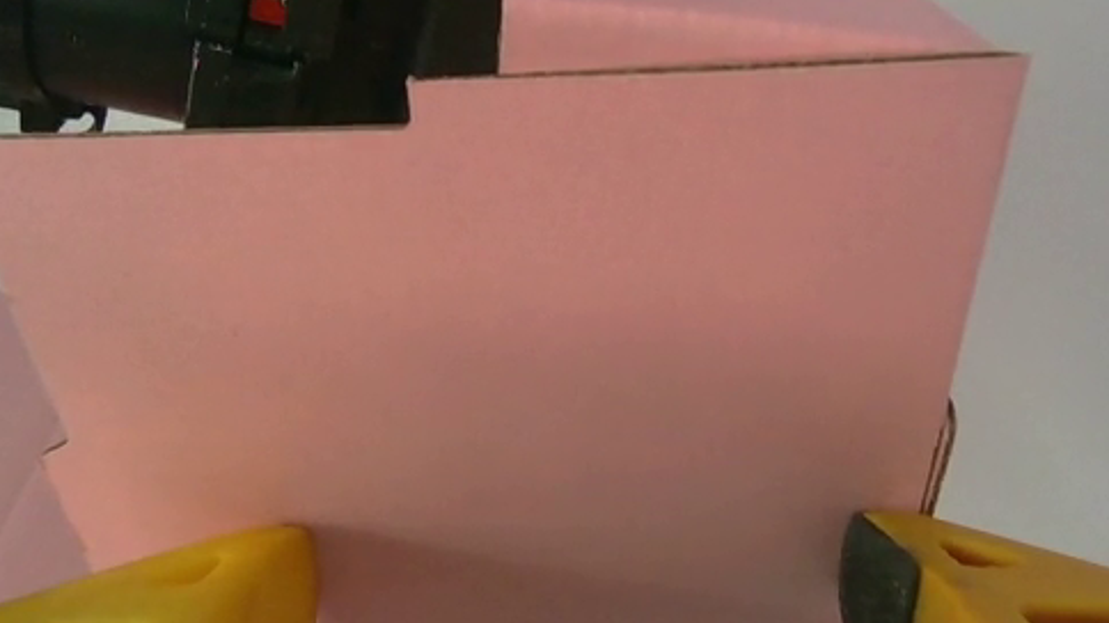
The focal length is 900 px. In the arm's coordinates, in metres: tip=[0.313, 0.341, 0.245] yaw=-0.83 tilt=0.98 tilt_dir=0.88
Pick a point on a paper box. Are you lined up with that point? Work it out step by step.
Paper box: at (505, 342)
Where the gripper would land, going straight down: (591, 568)
Gap right in the image ≈ -0.004 m
Gap up in the image ≈ 0.017 m
Image right, in the arm's axes = (cos(yaw), sin(yaw)) = (cos(-0.83), sin(-0.83)) = (0.675, -0.738)
Image up, in the arm's axes = (-sin(yaw), cos(yaw)) = (0.738, 0.675)
Move = gap right × image right + gap up × image up = -0.004 × (0.675, -0.738) + 0.017 × (0.738, 0.675) = (0.010, 0.014) m
New position = tip + move = (0.313, 0.341) + (0.010, 0.014) = (0.323, 0.355) m
Length of the move = √(0.010² + 0.014²) = 0.017 m
Lined up (within 0.02 m)? 0.017 < 0.02, so yes
